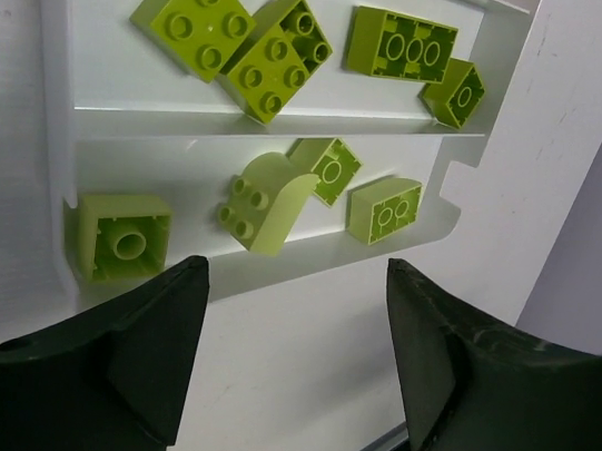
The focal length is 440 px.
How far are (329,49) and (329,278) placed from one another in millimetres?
174

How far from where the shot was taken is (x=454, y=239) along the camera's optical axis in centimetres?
42.3

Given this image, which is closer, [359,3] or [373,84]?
[359,3]

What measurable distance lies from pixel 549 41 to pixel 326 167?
271 mm

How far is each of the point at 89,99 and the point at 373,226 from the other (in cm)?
18.3

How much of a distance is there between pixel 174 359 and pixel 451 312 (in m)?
0.07

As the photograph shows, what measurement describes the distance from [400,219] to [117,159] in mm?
192

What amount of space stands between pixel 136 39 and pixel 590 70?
1.527 feet

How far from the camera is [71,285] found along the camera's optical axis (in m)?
0.17

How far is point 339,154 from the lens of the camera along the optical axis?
238 millimetres

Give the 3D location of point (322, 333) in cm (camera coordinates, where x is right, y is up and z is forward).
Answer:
(1.7, -8.6, 35.1)

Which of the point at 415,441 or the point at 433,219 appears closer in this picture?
the point at 415,441

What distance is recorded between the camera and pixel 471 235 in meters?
0.44

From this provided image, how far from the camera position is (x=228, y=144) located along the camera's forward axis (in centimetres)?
21.4

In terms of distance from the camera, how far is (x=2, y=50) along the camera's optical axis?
0.15 metres

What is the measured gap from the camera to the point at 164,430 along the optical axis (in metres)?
0.11

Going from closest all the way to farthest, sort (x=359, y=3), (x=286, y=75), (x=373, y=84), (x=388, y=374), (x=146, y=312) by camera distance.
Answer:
1. (x=146, y=312)
2. (x=286, y=75)
3. (x=359, y=3)
4. (x=373, y=84)
5. (x=388, y=374)

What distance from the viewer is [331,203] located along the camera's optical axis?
248mm

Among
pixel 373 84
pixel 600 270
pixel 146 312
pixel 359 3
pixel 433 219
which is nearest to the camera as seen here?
pixel 146 312

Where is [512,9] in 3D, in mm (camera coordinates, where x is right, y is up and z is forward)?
(129, 132, 259)

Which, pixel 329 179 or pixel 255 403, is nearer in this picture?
pixel 329 179

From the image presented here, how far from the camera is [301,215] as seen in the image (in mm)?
270

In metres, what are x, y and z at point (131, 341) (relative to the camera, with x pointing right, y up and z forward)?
(-0.034, -0.023, 0.089)
